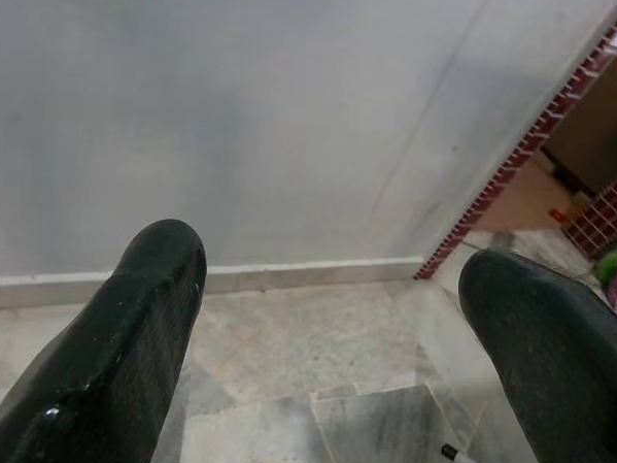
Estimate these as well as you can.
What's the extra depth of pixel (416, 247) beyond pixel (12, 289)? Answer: 34.7 cm
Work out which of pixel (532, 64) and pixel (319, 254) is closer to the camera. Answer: pixel (532, 64)
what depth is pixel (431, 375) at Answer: 103.5 cm
